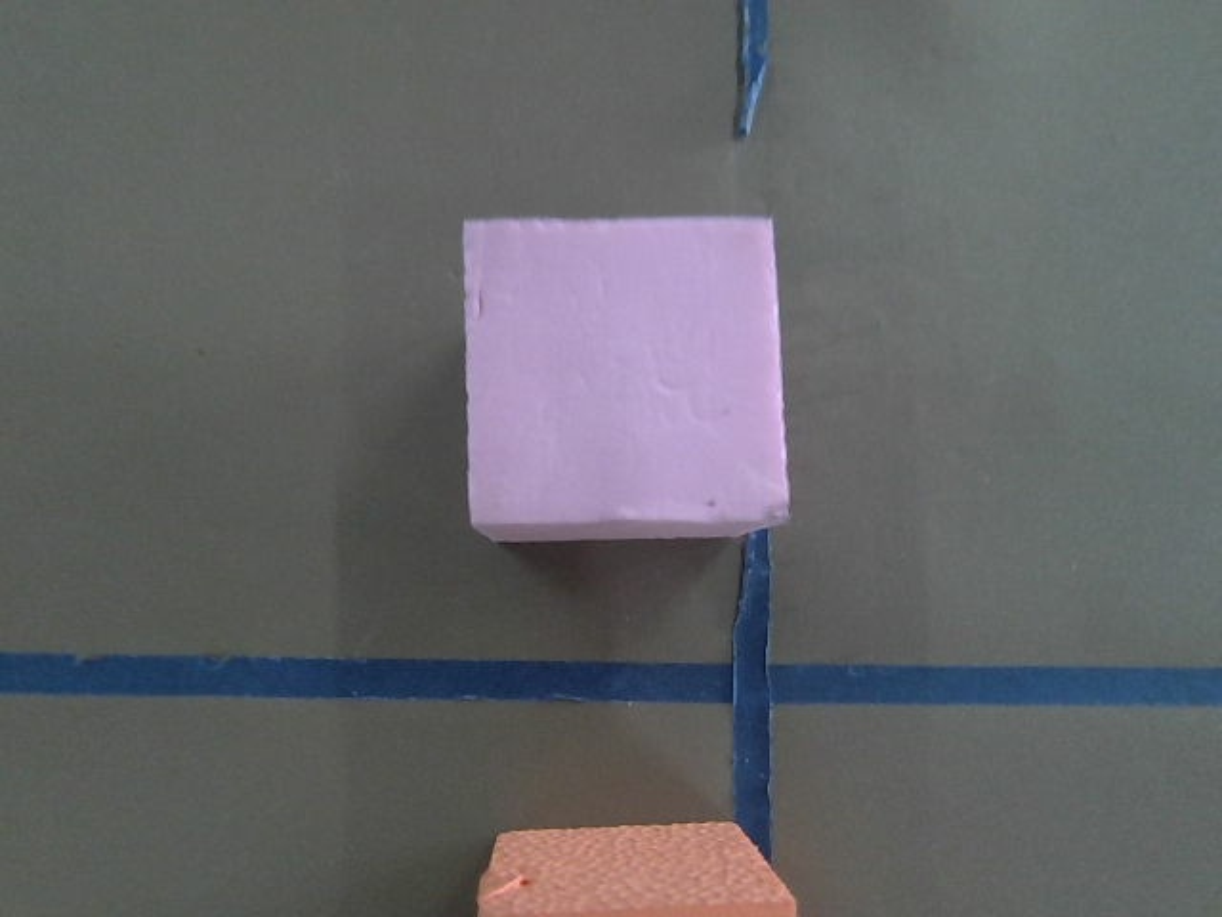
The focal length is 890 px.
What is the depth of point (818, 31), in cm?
25.0
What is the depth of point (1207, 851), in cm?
22.8
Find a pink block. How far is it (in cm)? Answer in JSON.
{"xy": [625, 419], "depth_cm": 17.3}
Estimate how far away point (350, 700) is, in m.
0.220
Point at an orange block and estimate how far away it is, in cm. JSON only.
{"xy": [638, 870], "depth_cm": 18.5}
